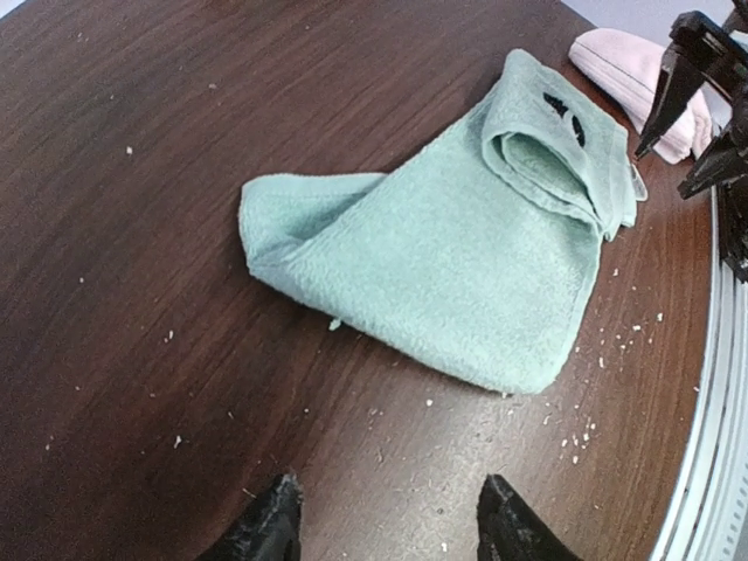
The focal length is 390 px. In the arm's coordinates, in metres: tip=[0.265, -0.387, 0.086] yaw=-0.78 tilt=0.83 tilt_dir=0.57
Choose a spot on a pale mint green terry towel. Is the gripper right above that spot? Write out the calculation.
Pale mint green terry towel: at (458, 257)
Where the gripper would land: (347, 473)
Error right in the picture ~ 0.047 m
Error up in the picture ~ 0.102 m
Picture right, in the arm's axes = (cos(yaw), sin(yaw)) = (cos(-0.78), sin(-0.78)) = (0.711, -0.703)
Picture up, in the arm's axes = (-sin(yaw), cos(yaw)) = (0.703, 0.711)
Move = error right * picture right + error up * picture up = 0.047 * (0.711, -0.703) + 0.102 * (0.703, 0.711) = (0.105, 0.039) m
New position = tip + move = (0.265, -0.387) + (0.105, 0.039) = (0.370, -0.348) m
Distance to move = sqrt(0.105**2 + 0.039**2) = 0.112 m
Lined up (within 0.02 m)? 0.112 >= 0.02, so no
